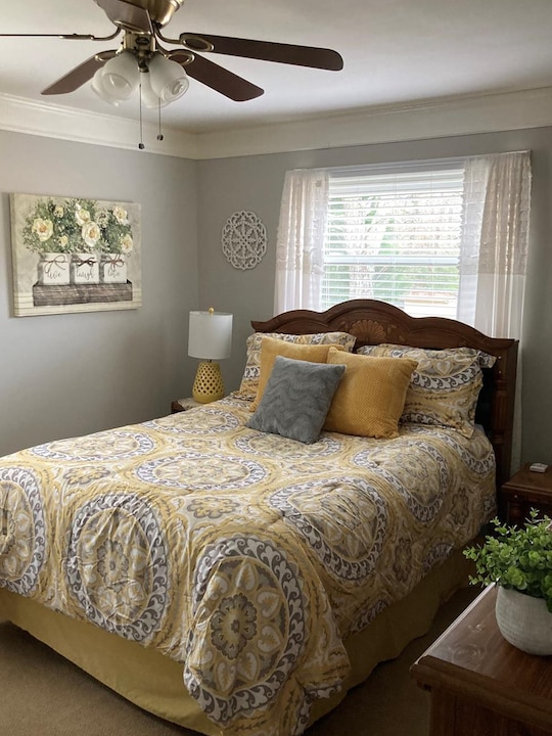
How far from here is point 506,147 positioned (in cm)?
381

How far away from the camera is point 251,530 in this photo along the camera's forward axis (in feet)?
7.19

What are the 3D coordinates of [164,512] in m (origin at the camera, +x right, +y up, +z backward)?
(-0.38, -0.49, -2.34)

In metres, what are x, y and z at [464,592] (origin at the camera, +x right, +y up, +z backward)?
(0.91, -1.09, -3.37)

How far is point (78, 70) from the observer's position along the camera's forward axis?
243 centimetres

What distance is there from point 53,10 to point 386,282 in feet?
7.99

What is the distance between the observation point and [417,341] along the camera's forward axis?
3.95m

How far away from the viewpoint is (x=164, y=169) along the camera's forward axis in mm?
4870

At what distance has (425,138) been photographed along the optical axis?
4.06m

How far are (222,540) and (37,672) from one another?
1121 mm

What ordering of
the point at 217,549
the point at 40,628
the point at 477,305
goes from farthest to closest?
the point at 477,305, the point at 40,628, the point at 217,549

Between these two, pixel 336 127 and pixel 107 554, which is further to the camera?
pixel 336 127

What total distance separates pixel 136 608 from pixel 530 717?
4.50ft

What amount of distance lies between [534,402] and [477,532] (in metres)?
0.87

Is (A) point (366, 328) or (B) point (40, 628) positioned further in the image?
(A) point (366, 328)

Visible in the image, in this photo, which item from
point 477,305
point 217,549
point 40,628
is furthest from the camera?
point 477,305

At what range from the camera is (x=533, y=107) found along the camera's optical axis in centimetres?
368

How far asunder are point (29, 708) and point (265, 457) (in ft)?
4.33

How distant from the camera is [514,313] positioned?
3.80m

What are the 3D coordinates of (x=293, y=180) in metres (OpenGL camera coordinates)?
(0.11, 1.20, -4.53)

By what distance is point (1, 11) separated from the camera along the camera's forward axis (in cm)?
252

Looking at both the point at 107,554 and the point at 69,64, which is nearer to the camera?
the point at 107,554

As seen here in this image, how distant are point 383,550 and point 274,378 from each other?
1.28 meters
